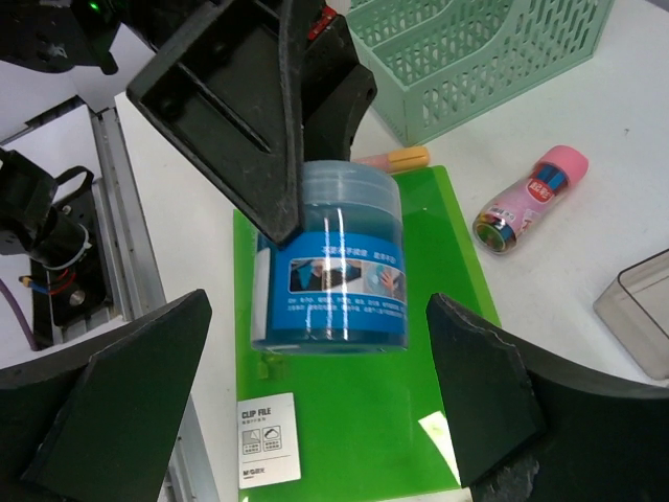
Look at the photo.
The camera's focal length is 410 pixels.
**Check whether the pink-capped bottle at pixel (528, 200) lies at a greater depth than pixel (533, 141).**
Nope

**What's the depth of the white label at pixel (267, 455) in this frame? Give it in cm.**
The camera is 34.4 cm from the white label at pixel (267, 455).

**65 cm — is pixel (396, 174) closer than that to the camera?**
Yep

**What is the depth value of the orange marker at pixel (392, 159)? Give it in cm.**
That's 46.3 cm.

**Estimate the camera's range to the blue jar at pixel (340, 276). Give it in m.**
About 0.145 m.

